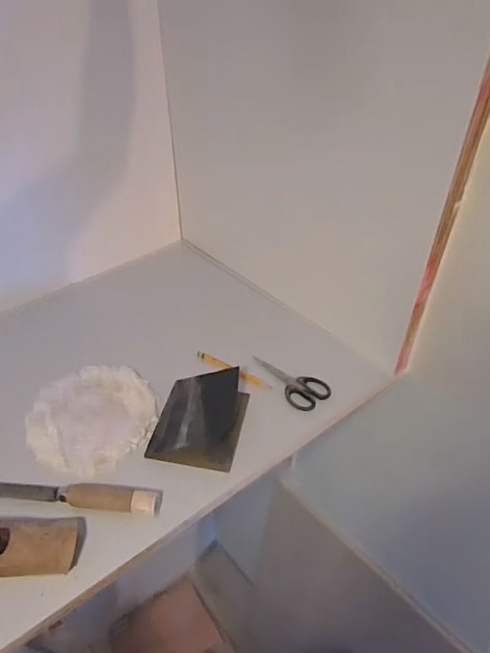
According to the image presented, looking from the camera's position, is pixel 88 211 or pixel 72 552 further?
pixel 88 211

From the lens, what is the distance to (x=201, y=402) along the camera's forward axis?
0.635m

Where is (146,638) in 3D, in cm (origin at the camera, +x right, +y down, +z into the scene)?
(-41.0, 129.7, 180.0)

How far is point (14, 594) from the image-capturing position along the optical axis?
1.469ft

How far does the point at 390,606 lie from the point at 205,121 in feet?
4.018

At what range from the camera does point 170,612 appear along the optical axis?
1854mm

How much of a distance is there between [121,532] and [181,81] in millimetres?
760

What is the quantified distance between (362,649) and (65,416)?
3.647 ft

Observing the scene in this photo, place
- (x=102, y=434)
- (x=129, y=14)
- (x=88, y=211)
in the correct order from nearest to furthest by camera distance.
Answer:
1. (x=102, y=434)
2. (x=129, y=14)
3. (x=88, y=211)

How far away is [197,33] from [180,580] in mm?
1917

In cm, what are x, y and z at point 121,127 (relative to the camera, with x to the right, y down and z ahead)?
(-22.8, -35.1, 87.3)

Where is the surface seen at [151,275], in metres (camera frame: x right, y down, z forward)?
(-0.201, -0.100, 0.992)

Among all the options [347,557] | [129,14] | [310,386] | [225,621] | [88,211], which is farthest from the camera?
[225,621]

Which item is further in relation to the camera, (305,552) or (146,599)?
(146,599)

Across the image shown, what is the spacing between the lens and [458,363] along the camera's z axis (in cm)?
88.2

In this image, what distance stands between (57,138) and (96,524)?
2.118 feet

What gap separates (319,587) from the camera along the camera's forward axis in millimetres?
1286

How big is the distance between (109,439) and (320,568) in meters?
0.950

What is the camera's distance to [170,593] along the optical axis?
1879 mm

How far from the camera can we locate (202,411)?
0.623 meters

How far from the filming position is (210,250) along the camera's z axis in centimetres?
103.6

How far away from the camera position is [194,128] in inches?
36.46

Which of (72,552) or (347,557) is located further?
(347,557)
